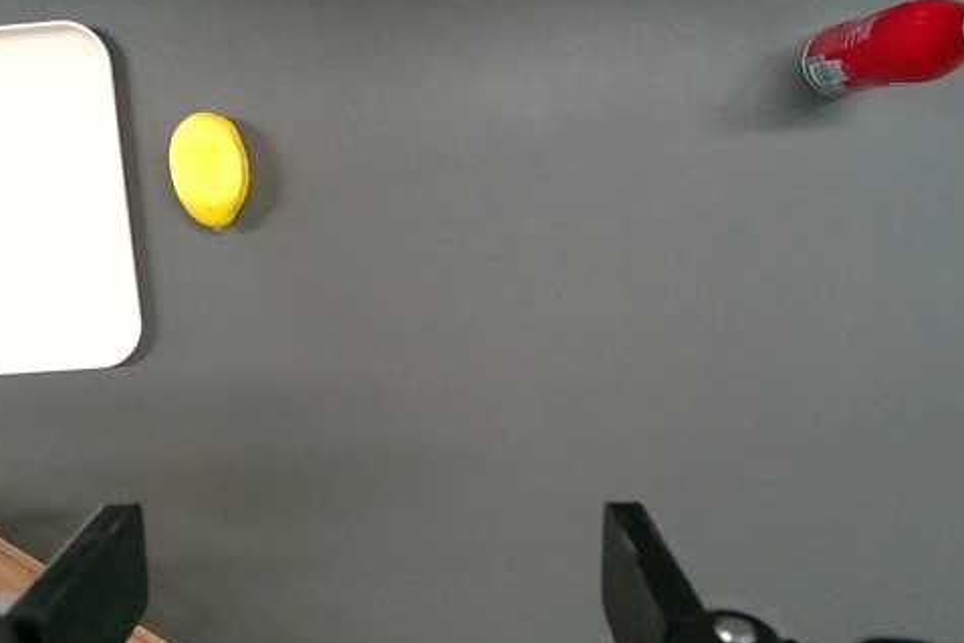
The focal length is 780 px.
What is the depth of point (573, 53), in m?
0.591
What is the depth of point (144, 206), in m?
0.607
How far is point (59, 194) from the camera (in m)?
0.602
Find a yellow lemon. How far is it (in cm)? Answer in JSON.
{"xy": [206, 150], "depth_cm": 56.3}
